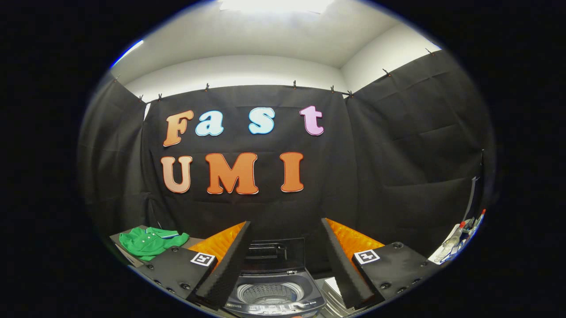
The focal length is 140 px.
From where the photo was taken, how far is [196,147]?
39.58 inches

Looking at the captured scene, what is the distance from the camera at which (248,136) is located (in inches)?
42.94

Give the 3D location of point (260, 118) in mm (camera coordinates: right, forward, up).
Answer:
(-221, 1152, 455)

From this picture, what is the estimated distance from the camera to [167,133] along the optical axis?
0.995m

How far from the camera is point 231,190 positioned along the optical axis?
0.971m

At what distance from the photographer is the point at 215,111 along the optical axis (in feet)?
3.662

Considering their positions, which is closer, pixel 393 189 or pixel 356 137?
pixel 393 189

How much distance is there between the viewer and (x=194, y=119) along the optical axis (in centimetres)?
107.3

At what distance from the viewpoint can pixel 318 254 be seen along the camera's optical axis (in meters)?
1.020

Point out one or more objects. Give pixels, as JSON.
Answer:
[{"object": "table", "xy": [129, 257]}]

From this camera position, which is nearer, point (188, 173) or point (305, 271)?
point (305, 271)

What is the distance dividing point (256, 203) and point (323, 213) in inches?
20.64

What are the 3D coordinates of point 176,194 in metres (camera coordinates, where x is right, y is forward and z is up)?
(-0.905, 0.923, -0.275)

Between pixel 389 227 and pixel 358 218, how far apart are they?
1.056 ft

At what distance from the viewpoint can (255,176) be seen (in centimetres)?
101.7

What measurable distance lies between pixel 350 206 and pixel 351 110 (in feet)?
3.561

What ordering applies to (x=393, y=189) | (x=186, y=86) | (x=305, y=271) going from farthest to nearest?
1. (x=186, y=86)
2. (x=393, y=189)
3. (x=305, y=271)

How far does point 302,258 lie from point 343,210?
0.683 m
